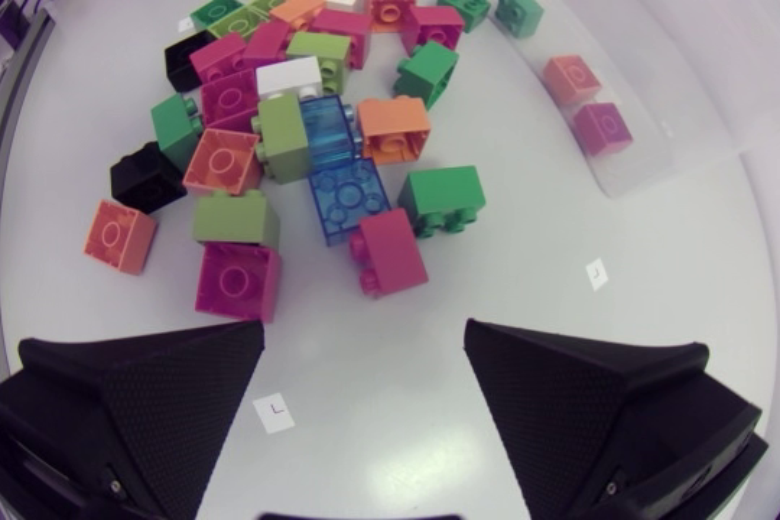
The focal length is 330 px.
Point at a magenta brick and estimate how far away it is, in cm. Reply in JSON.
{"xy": [392, 252], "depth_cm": 12.6}
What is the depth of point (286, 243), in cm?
15.6
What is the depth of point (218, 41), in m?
0.148
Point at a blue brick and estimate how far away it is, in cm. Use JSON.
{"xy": [343, 188], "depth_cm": 14.4}
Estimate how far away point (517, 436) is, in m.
0.067
